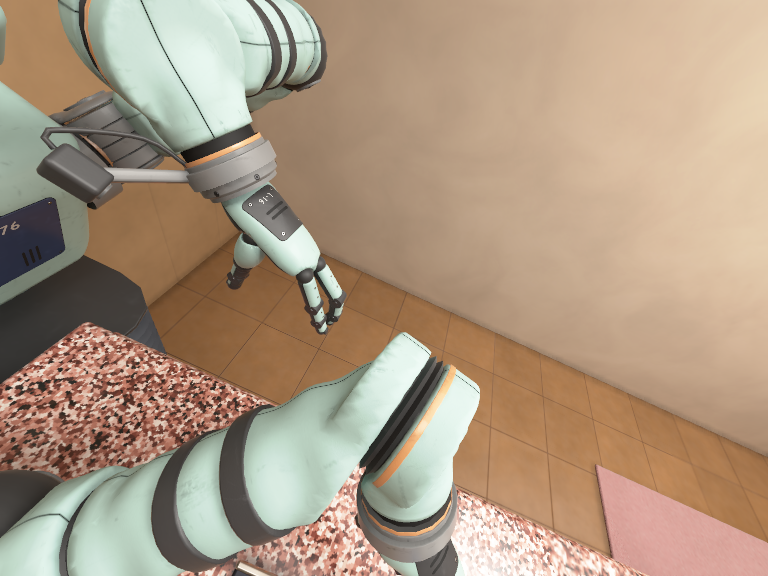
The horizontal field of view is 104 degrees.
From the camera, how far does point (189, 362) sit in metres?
1.225

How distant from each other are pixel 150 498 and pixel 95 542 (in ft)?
0.110

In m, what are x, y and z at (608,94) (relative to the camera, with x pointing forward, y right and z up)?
(0.987, 0.737, 0.635)

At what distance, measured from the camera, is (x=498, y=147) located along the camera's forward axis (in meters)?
1.184

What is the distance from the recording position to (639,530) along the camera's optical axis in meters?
1.311

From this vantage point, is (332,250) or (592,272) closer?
(592,272)

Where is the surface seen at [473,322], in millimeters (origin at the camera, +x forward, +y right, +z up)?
(1854, 552, -213)

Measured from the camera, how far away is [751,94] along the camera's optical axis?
892 millimetres

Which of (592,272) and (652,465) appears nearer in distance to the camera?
(592,272)

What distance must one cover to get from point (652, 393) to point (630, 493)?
2.223ft

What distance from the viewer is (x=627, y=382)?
179.8 centimetres

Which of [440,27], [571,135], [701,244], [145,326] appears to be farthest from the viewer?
[701,244]

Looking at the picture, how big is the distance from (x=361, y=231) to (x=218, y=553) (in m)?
1.563

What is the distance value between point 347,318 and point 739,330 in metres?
1.837

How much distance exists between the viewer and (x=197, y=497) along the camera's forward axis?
0.504 ft

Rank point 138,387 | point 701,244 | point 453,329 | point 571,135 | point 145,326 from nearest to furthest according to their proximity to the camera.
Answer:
point 138,387
point 145,326
point 571,135
point 701,244
point 453,329

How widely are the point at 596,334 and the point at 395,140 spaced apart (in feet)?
4.783

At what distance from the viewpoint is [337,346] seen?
1.471 meters

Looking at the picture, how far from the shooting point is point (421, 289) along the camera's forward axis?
1803 millimetres

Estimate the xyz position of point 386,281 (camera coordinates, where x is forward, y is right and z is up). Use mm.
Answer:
(1847, 15, 40)

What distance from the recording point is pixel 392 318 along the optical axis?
66.37 inches

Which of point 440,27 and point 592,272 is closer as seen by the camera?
point 440,27

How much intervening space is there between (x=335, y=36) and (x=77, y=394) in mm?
1303
